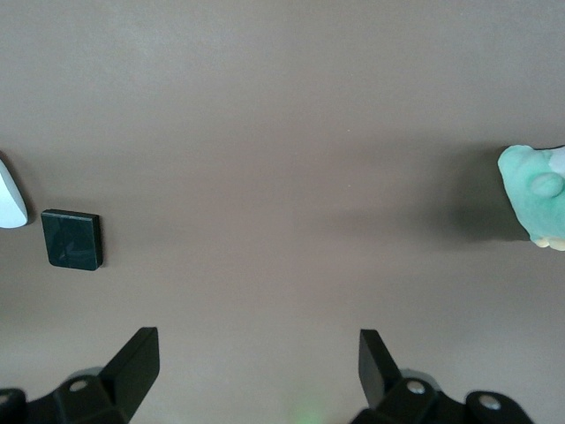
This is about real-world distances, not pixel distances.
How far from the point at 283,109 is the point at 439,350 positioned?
0.431 m

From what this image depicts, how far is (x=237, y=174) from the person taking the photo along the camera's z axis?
0.443 metres

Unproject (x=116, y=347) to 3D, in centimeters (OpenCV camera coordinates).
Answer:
(-27.9, 22.3, 56.4)

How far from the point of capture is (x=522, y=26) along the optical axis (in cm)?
36.4

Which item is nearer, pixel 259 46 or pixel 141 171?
pixel 259 46

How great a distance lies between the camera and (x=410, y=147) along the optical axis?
41.7cm

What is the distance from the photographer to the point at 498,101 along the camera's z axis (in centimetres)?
39.2

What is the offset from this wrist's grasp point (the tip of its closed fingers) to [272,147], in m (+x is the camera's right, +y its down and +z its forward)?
(-0.005, -0.141, 0.264)

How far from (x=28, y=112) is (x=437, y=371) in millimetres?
695

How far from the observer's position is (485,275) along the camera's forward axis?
0.474 metres

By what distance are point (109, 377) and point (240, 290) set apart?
0.399 meters

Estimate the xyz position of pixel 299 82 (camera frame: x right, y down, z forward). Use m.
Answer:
(0.018, -0.153, 0.398)

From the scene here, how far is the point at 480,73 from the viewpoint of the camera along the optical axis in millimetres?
382

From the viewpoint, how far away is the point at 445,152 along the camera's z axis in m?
0.416

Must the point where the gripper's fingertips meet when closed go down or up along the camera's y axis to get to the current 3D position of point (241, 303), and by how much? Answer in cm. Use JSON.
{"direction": "down", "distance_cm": 7.6}

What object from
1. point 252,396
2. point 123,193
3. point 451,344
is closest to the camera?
point 123,193

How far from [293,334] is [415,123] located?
35.2 centimetres

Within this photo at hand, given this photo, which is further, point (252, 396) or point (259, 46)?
point (252, 396)

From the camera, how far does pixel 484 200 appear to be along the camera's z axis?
1.427 feet

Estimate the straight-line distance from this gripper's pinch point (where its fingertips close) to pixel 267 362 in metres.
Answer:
0.434

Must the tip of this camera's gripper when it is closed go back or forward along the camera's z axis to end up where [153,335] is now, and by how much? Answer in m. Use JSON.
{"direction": "back", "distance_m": 0.019}

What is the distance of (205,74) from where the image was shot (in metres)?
0.401

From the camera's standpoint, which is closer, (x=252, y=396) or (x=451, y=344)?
(x=451, y=344)

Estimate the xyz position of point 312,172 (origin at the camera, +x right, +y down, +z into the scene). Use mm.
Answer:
(36, -52, 436)

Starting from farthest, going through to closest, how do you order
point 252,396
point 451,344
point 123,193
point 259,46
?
point 252,396, point 451,344, point 123,193, point 259,46

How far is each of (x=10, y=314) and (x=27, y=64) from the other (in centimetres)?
39.7

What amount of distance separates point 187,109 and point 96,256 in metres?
0.250
